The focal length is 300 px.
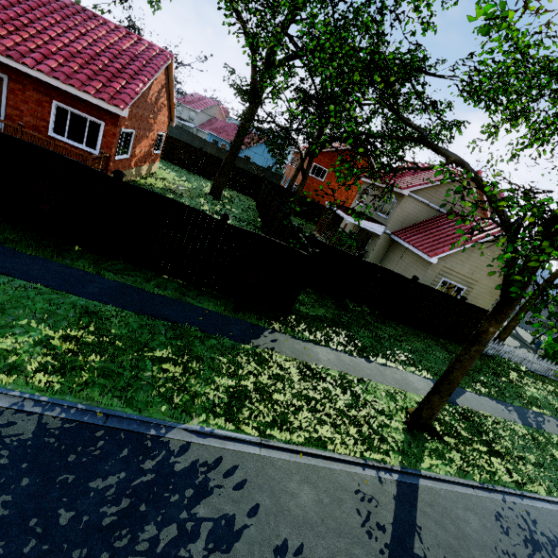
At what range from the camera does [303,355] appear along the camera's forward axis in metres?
9.07

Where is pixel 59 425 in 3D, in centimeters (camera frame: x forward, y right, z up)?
(461, -339, -226)

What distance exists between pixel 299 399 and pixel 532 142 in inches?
350

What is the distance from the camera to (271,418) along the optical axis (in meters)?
6.47

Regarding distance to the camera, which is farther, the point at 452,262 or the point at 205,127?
the point at 205,127

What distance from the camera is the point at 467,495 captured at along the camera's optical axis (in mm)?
7006

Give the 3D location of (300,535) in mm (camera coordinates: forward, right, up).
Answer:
(4646, 340, -4009)

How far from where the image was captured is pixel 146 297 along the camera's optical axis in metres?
8.29

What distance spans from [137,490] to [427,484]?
20.1 ft

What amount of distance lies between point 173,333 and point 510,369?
17912 mm

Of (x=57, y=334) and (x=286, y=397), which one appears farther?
(x=286, y=397)

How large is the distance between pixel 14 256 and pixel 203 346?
204 inches

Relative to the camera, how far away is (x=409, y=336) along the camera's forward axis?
46.8 ft

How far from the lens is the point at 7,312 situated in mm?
5907

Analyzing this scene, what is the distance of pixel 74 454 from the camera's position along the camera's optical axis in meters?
4.33

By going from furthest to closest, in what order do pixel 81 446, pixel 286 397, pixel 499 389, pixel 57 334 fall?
pixel 499 389 > pixel 286 397 > pixel 57 334 > pixel 81 446

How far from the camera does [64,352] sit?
5.73 metres

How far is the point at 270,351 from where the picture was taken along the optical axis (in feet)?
27.6

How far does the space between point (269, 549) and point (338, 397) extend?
13.1ft

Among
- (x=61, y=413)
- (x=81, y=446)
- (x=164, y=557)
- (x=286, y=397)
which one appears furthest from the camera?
(x=286, y=397)

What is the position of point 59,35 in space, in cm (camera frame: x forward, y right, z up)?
(1322, -947, 1053)

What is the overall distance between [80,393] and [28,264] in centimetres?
428

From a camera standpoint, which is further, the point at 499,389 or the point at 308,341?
the point at 499,389
